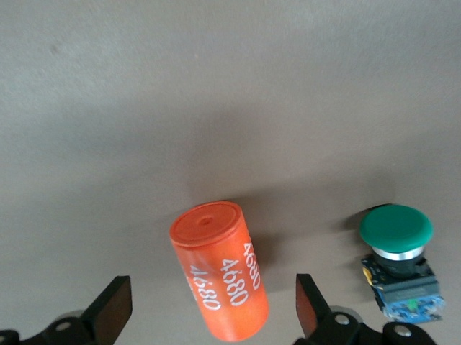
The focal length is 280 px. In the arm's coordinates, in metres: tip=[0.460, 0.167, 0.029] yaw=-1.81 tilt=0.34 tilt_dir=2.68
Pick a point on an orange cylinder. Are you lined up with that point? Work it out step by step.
Orange cylinder: at (220, 269)
Spot straight below the gripper: (215, 280)
Error right in the image: about 0.004 m
Error up in the image: about 0.012 m
Image right, in the arm's axes = (cos(yaw), sin(yaw)) = (cos(-1.81), sin(-1.81)) = (-0.237, -0.972)
Image up, in the arm's axes = (-sin(yaw), cos(yaw)) = (0.972, -0.237)
Move = error right * image right + error up * image up = 0.004 * (-0.237, -0.972) + 0.012 * (0.972, -0.237) = (0.011, -0.007) m
Target = tip + move = (0.460, 0.167) + (0.011, -0.007) = (0.471, 0.160) m
Length of the move = sqrt(0.011^2 + (-0.007)^2) = 0.013 m
Lined up (within 0.02 m)? 0.013 < 0.02, so yes
